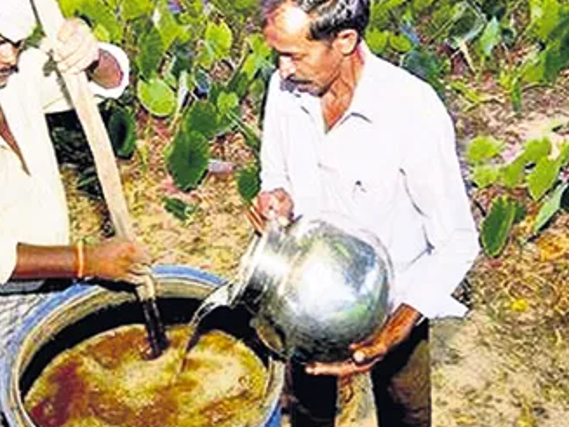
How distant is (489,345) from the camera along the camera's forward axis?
11.1 feet

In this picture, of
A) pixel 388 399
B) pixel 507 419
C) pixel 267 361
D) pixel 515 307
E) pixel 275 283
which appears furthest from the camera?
pixel 515 307

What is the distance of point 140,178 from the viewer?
15.0 feet

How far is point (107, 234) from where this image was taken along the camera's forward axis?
402cm

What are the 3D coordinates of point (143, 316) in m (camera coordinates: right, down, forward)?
(-0.33, 0.24, 1.88)

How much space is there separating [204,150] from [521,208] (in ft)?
4.86

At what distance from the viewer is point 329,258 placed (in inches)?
60.9

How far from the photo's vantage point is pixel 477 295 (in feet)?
12.1

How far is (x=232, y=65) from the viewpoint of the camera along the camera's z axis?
566 cm

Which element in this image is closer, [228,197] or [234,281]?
[234,281]

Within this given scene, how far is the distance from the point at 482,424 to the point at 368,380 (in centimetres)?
44

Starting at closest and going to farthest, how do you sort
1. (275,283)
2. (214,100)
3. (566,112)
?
(275,283) → (214,100) → (566,112)

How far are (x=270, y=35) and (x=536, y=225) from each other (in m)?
2.44

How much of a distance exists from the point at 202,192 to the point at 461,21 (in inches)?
95.7

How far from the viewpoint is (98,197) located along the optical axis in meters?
4.30

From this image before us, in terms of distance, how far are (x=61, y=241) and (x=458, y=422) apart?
1.69 meters

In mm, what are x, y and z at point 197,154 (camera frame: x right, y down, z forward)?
(-419, -284, 3833)

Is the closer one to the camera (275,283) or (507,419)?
(275,283)

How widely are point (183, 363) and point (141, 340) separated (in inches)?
5.5

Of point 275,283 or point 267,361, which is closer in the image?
point 275,283

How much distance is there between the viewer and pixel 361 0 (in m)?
1.65

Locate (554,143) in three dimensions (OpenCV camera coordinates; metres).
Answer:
(1.70, -0.45, 5.25)

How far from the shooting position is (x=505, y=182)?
3939mm
